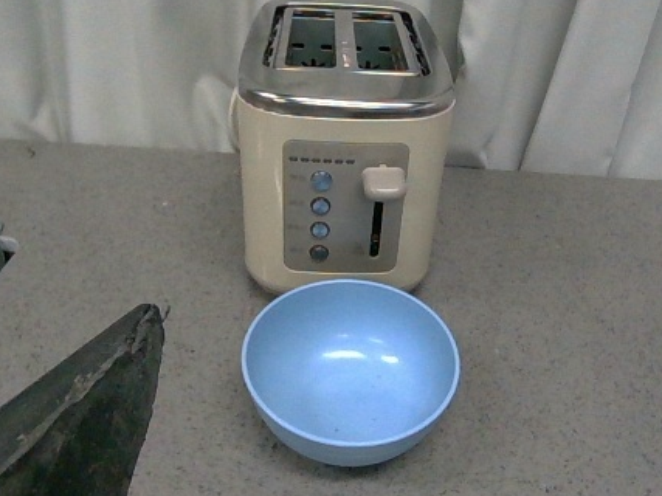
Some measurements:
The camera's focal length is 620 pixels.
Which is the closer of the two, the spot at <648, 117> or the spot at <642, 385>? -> spot at <642, 385>
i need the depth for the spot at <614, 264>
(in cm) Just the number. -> 56.9
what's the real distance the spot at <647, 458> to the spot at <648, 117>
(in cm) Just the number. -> 39.9
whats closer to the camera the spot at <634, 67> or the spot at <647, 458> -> spot at <647, 458>
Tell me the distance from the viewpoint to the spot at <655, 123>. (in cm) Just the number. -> 65.1
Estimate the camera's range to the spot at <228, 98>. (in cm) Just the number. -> 68.0
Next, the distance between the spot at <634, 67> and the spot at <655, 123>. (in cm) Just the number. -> 7.9
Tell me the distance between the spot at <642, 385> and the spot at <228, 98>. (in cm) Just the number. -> 49.0
